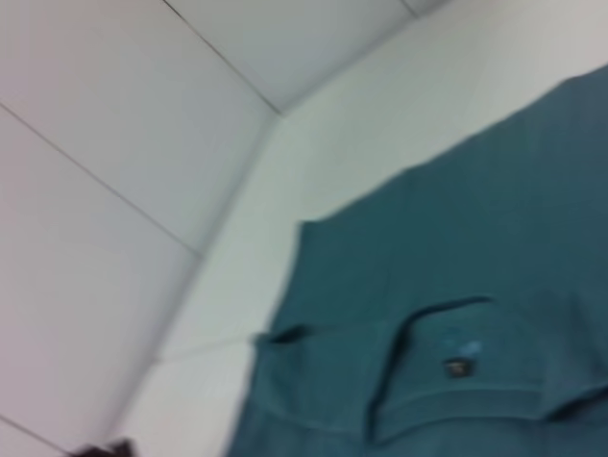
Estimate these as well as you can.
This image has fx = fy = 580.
Operator: Along the viewing direction, how far away is the shirt at (497, 267)?
(A) 18.1 in
(B) 8.9 in
Robot: A
Operator: Could you check which is nearer to the camera, the surface at (150, 28) or the surface at (295, 191)?
(A) the surface at (295, 191)
(B) the surface at (150, 28)
Robot: A
Operator: How far does the camera sit from the surface at (431, 396)?
(A) 72.5 in
(B) 44.5 in
(C) 27.3 in
(D) 16.8 in
Robot: D
Operator: I want to know how far the pale tiled wall at (142, 113) is from the camera.
(A) 42.1 in
(B) 29.5 in
(C) 20.6 in
(D) 60.1 in
Robot: A
Operator: Tell me whether the surface at (60, 297) is closer to the camera than the surface at (172, 162).
(A) No
(B) Yes
Robot: B
